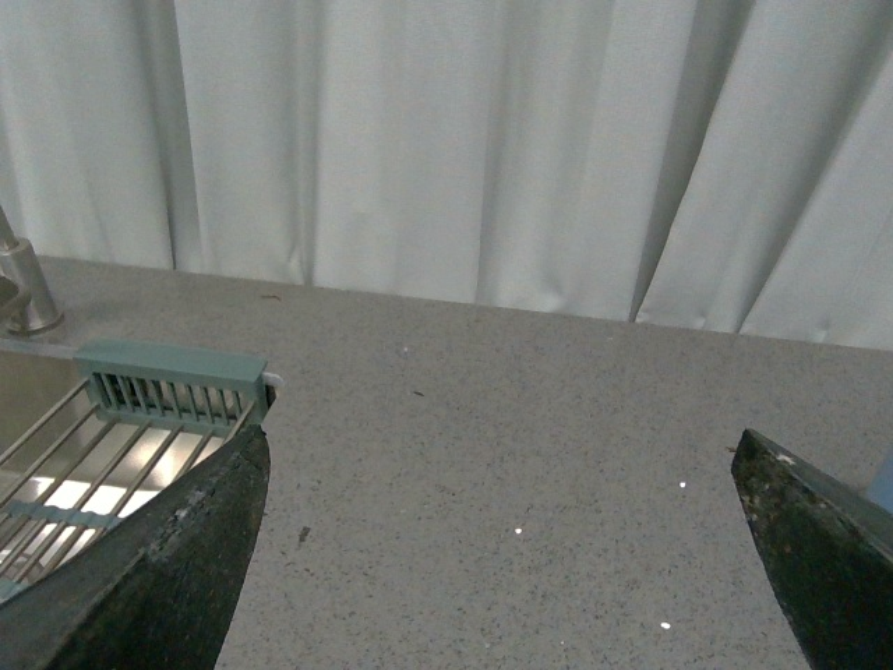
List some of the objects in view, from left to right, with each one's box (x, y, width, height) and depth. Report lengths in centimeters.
1. white curtain: [0, 0, 893, 349]; 54.7 cm
2. metal sink: [0, 341, 225, 261]; 47.2 cm
3. green dish rack: [0, 339, 280, 263]; 54.8 cm
4. blue object: [865, 451, 28, 63]; 39.3 cm

